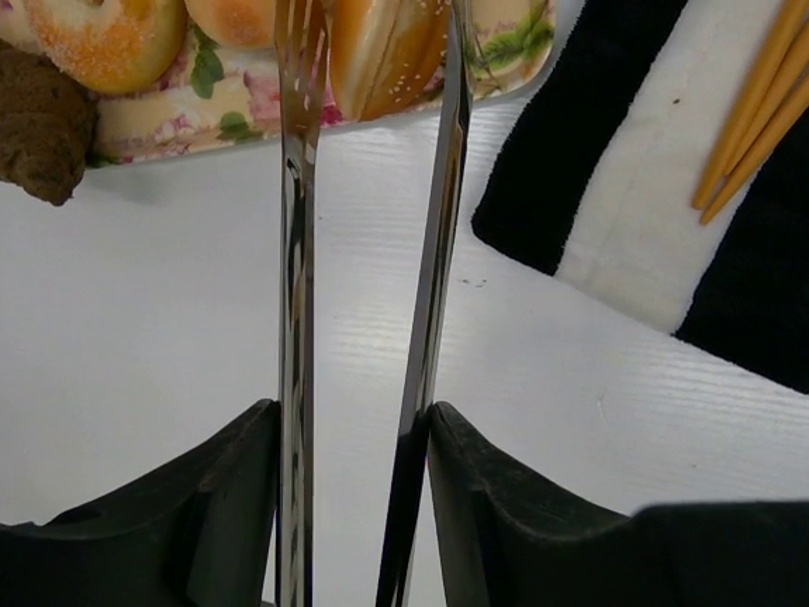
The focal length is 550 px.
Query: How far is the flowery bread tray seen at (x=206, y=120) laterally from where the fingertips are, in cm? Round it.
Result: Left by 8 cm
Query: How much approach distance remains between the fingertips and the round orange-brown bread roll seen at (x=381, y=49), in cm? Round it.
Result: 14 cm
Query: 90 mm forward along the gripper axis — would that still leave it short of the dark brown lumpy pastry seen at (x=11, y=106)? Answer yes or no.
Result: Yes
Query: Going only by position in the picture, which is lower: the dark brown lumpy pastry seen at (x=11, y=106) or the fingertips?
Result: The fingertips
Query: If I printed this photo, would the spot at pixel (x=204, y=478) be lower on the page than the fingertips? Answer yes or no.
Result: Yes
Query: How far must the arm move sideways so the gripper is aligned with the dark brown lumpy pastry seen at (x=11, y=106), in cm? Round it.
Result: Left by 16 cm
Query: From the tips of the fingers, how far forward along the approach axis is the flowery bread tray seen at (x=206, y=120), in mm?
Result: 190 mm
